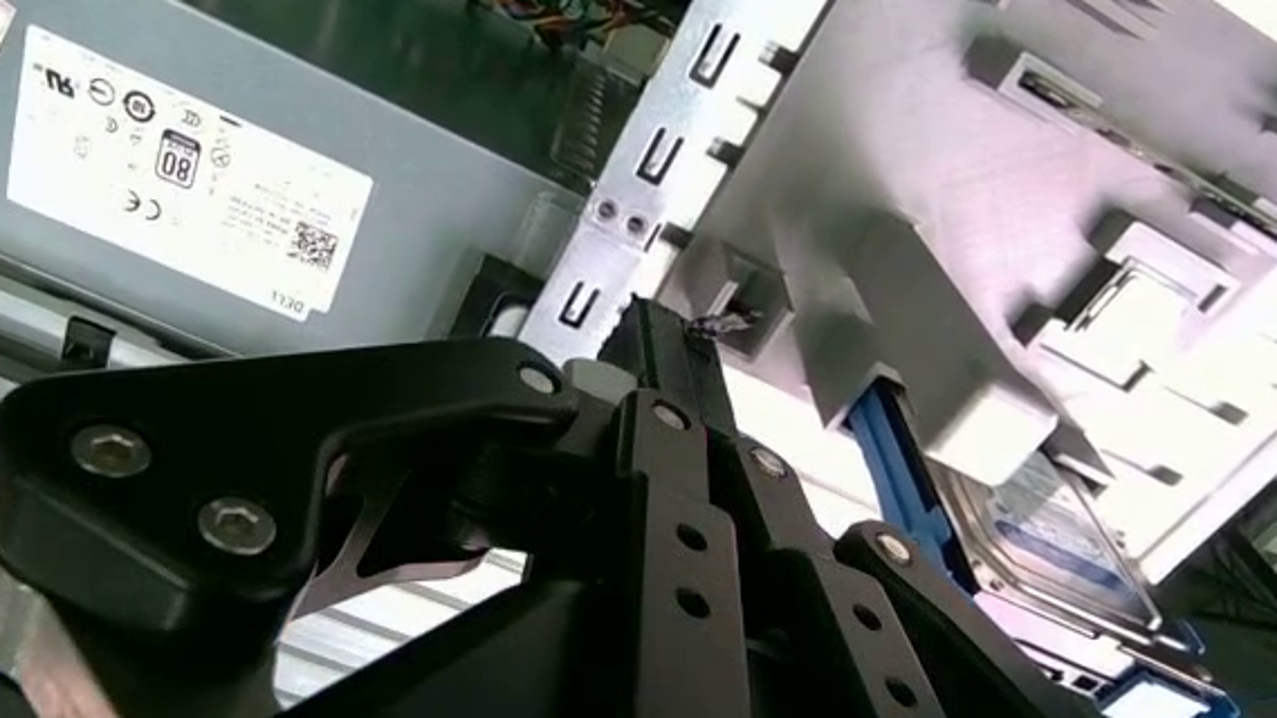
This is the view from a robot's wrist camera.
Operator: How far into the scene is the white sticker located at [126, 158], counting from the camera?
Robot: 19.9 centimeters
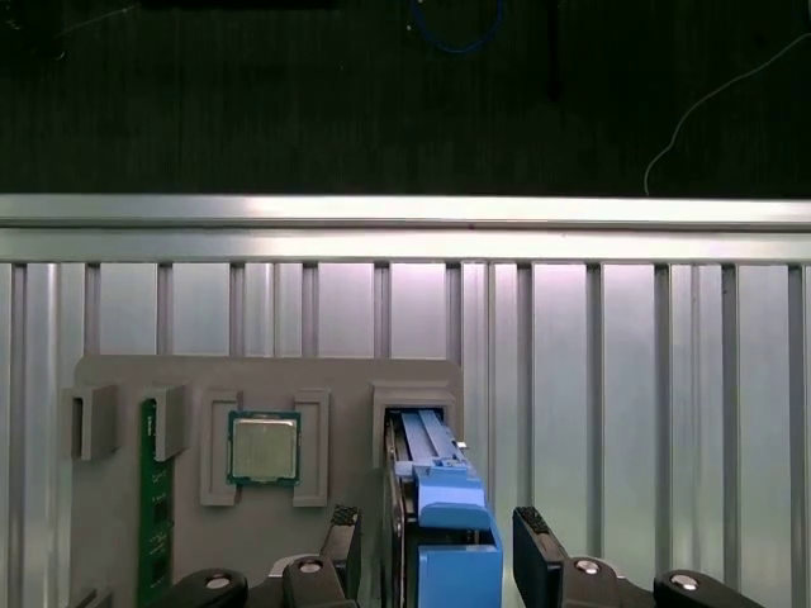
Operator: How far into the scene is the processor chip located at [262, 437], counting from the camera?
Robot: 25.1 centimeters
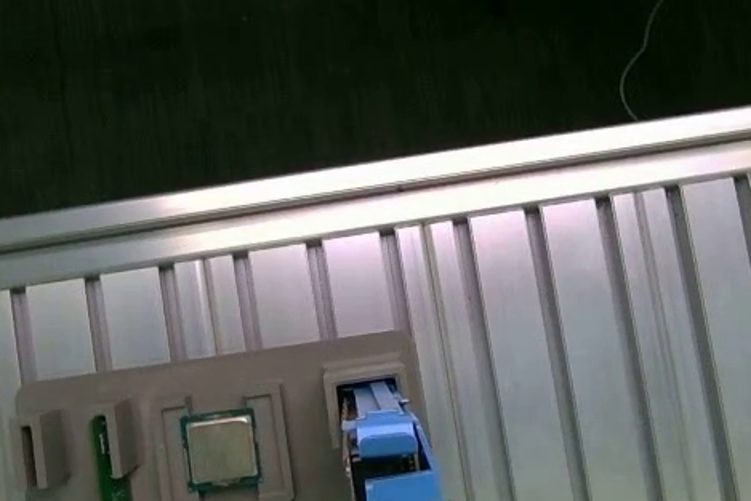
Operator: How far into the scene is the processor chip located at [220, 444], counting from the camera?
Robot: 31.0 centimeters
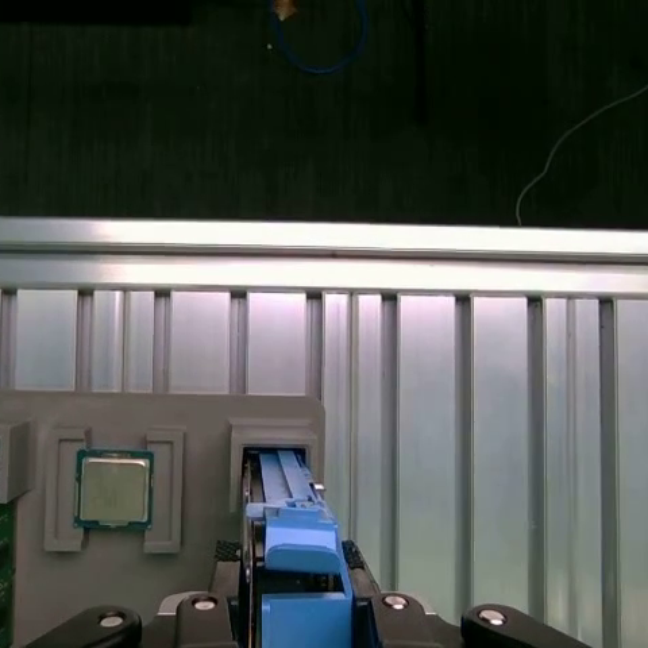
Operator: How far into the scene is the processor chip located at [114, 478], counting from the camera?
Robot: 25.1 centimeters
